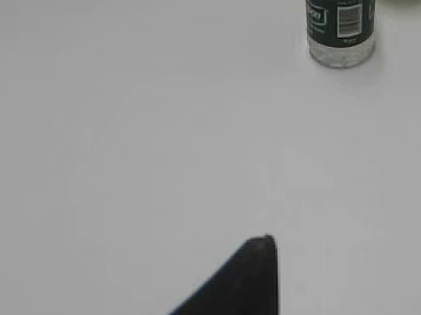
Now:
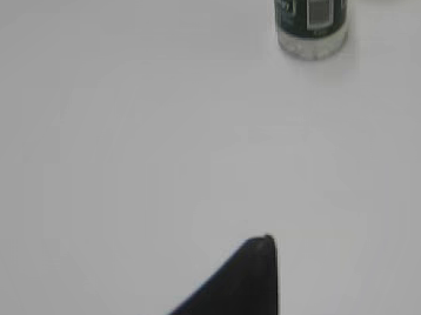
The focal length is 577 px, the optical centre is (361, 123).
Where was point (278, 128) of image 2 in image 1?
[310, 131]
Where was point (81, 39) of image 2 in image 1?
[127, 54]
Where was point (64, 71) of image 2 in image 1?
[111, 82]
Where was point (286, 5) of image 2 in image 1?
[317, 15]
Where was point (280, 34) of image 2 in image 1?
[311, 44]
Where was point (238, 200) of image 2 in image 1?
[272, 196]
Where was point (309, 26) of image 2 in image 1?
[339, 34]
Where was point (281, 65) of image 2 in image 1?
[312, 75]
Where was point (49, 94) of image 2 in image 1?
[98, 102]
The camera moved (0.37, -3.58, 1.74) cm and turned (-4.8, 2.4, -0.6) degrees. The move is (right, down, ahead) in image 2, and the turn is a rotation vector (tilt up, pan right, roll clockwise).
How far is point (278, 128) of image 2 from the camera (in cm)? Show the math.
In image 1: (310, 131)
Lens distortion: small
Without the rotation = (310, 131) rotated by (4.8, -2.4, 0.6) degrees = (286, 82)
Parallax in y = 82 - 128 = -46 px
Pixels from centre = 82 - 123 = -41 px
Depth = (focal length * move down - pixels from centre * move ahead) / parallax = (577 * (-3.58) - (-41) * 1.74) / (-46) = (-2065.66 - (-71.34)) / (-46) = -1994.32 / (-46) = 43.4 cm
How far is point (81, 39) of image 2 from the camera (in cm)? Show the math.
In image 1: (127, 54)
Lens distortion: small
Without the rotation = (127, 54) rotated by (4.8, -2.4, 0.6) degrees = (96, 0)
Parallax in y = 0 - 39 = -39 px
Pixels from centre = 0 - 123 = -123 px
Depth = (focal length * move down - pixels from centre * move ahead) / parallax = (577 * (-3.58) - (-123) * 1.74) / (-39) = (-2065.66 - (-214.02)) / (-39) = -1851.64 / (-39) = 47.5 cm
